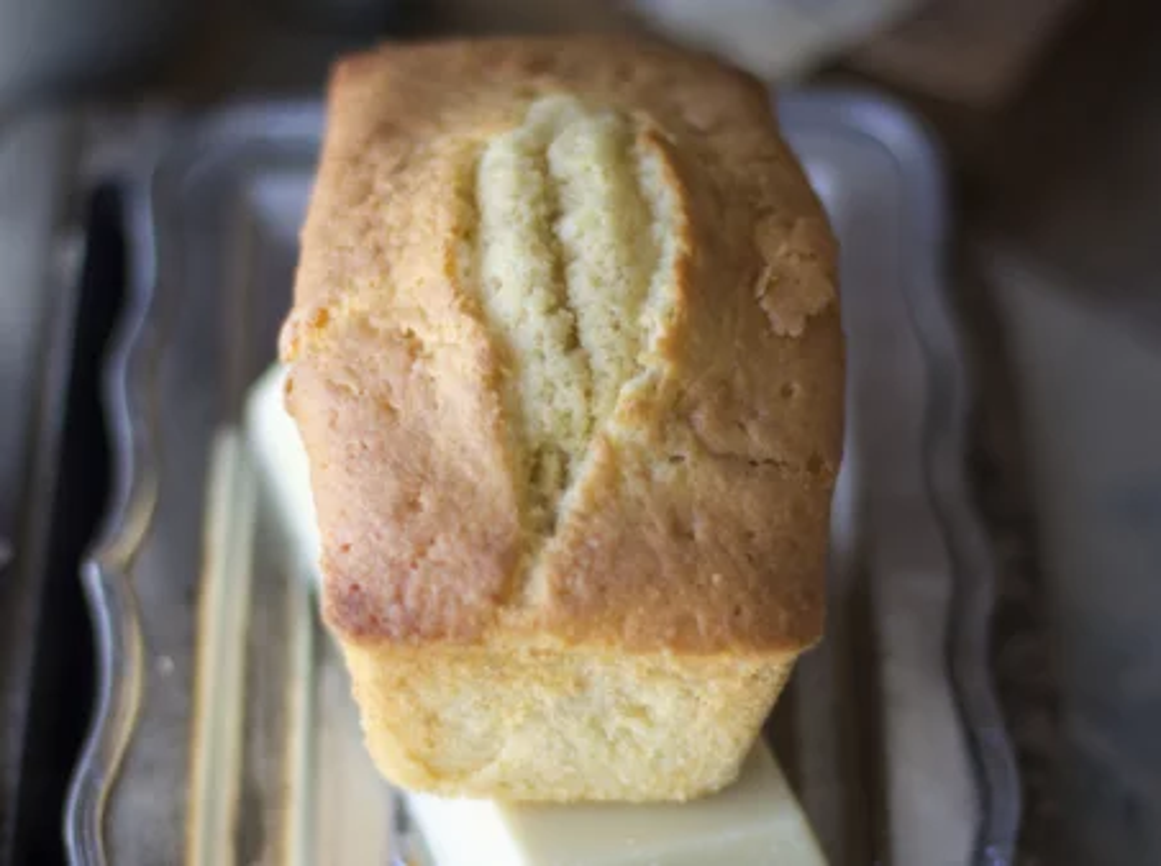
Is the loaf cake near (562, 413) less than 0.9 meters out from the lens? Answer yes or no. Yes.
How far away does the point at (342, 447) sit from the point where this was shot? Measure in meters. Approx. 0.417 meters.
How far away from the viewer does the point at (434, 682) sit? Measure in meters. Approx. 0.416 meters.
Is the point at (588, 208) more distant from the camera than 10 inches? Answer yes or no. Yes.
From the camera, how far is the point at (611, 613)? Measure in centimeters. Approx. 40.7 centimeters.
